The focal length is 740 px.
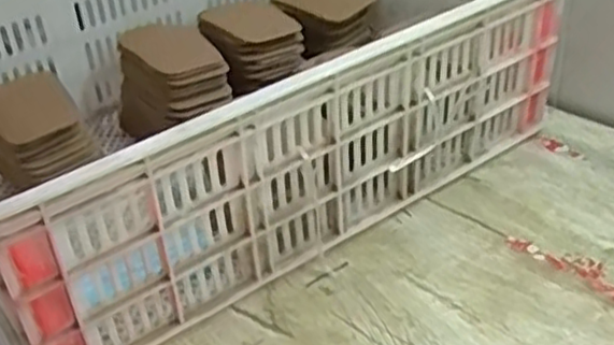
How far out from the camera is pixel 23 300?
50.3 cm

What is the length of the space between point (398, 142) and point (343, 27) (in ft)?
1.025

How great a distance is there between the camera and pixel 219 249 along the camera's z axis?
2.034 ft

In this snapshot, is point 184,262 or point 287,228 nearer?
point 184,262

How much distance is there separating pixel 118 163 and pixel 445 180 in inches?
15.47

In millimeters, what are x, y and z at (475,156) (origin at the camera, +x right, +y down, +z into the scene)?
(179, -17, 813)

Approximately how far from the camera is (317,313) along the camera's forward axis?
0.643 meters

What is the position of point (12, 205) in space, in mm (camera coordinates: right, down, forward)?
(-192, 22, 471)

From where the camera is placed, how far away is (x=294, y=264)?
27.09 inches

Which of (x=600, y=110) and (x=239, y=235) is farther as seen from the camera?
(x=600, y=110)

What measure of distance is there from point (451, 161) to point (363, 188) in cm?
12.5

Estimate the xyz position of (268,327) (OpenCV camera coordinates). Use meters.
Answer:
(-0.034, 0.133, 0.637)

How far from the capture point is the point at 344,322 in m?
0.631

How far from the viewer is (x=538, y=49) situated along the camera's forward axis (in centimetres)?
79.4

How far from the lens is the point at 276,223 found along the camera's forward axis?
651 mm

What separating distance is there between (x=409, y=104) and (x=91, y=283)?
33.2cm

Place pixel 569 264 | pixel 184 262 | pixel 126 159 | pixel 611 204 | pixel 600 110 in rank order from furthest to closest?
pixel 600 110
pixel 611 204
pixel 569 264
pixel 184 262
pixel 126 159

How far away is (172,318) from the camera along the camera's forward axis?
0.625 metres

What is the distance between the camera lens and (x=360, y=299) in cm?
65.3

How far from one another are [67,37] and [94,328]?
0.456 m

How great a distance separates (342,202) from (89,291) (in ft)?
0.843

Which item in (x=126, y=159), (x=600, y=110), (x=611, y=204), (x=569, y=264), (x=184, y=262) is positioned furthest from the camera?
(x=600, y=110)
